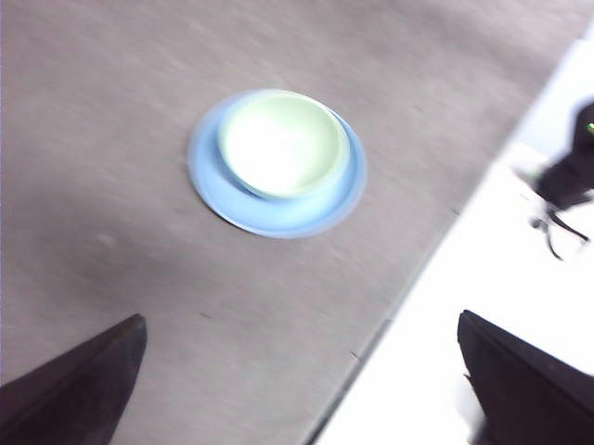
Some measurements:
What forward advance puts the fingertips level with the green bowl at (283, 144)?
Around 431 mm forward.
How far left or right of the fingertips is the green bowl?
27 mm left, approximately.
What lateral offset do the fingertips have to make up to be aligned with the blue plate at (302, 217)?
Probably 3 mm left.
How far ahead, along the approach direction, is the blue plate from the gripper fingers?
The blue plate is 356 mm ahead.
